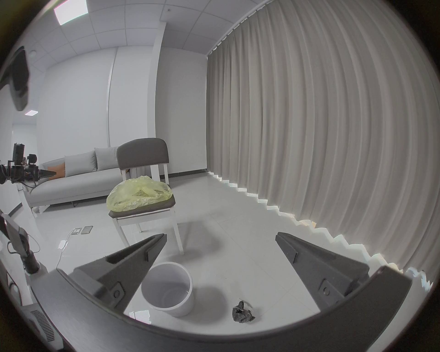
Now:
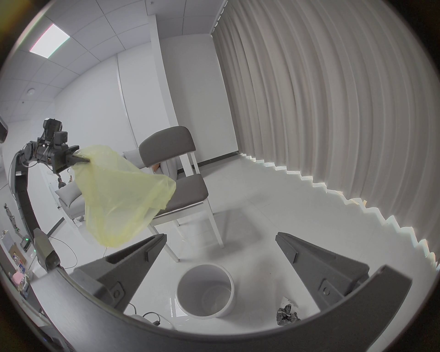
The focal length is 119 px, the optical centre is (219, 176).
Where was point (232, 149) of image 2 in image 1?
[201, 166]
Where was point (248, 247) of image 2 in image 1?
[206, 256]
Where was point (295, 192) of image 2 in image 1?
[252, 212]
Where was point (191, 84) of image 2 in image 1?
[176, 98]
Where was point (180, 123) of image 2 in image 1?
[159, 134]
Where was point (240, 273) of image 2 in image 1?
[198, 277]
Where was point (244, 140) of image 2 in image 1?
[214, 159]
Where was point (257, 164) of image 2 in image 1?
[222, 183]
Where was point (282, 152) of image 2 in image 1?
[244, 175]
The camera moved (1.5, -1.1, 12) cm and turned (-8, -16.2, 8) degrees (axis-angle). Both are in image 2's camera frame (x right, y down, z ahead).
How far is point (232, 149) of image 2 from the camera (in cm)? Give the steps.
In image 1: (201, 166)
Lens distortion: small
Corrected for the turn = (201, 166) rotated by (8, 16.2, -8) degrees = (232, 149)
Parallax in x = 232 − 232 = 0 px, too small to triangulate
Depth ≈ 261.0 cm
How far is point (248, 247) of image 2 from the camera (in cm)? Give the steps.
In image 1: (206, 256)
Lens distortion: too large to triangulate
Depth ≈ 67.9 cm
